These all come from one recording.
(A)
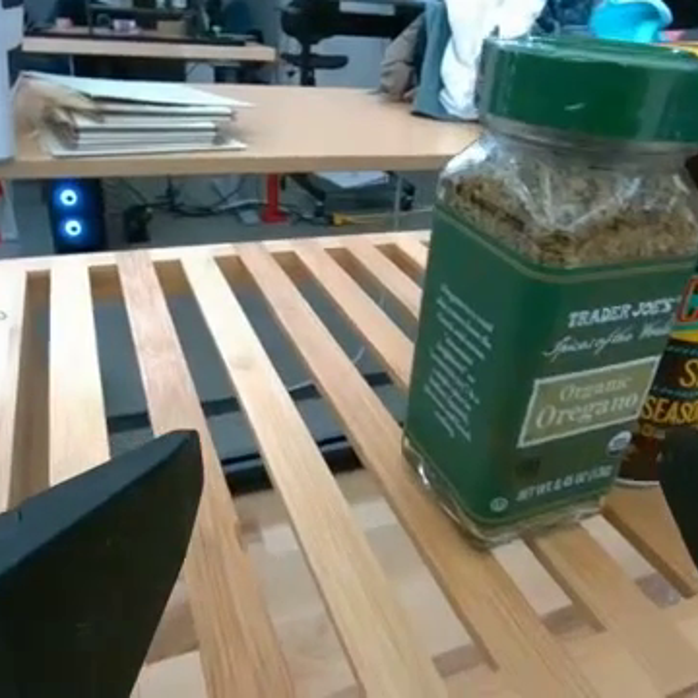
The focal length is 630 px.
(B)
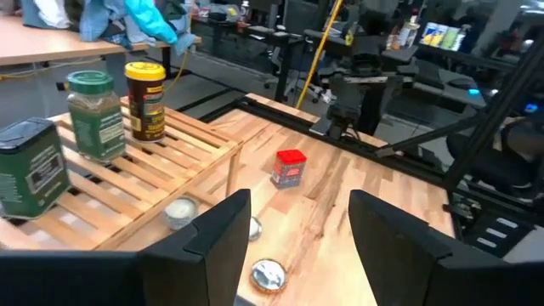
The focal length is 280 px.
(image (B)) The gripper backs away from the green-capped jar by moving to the right.
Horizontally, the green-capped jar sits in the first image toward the right.
